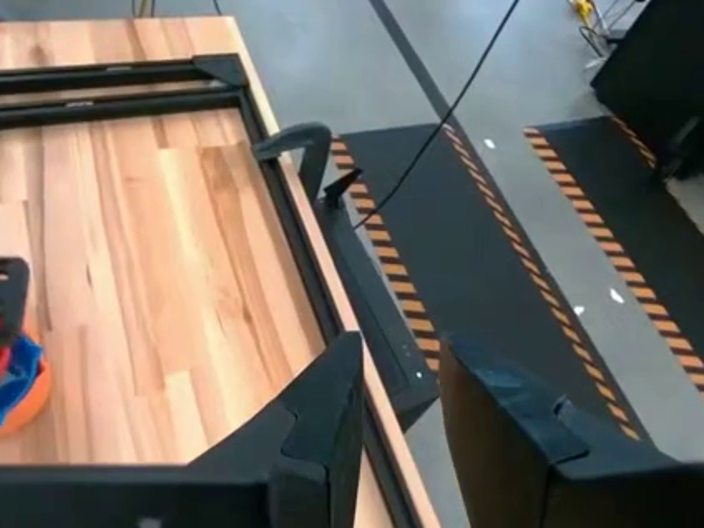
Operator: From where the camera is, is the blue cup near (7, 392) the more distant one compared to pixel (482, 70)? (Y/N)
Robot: N
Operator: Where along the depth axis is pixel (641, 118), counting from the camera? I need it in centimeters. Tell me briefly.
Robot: Along the camera's viewing axis, pixel (641, 118) is 222.6 centimeters out.
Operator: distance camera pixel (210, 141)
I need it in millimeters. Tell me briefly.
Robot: Pixel (210, 141) appears at a camera distance of 652 millimeters.
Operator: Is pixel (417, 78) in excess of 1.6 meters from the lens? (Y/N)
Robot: Y
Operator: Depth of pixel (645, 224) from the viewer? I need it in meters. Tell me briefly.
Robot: Along the camera's viewing axis, pixel (645, 224) is 1.999 meters out.
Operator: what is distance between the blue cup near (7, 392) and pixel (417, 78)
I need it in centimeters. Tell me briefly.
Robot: A string stretched from the blue cup near (7, 392) to pixel (417, 78) would measure 204.8 centimeters.
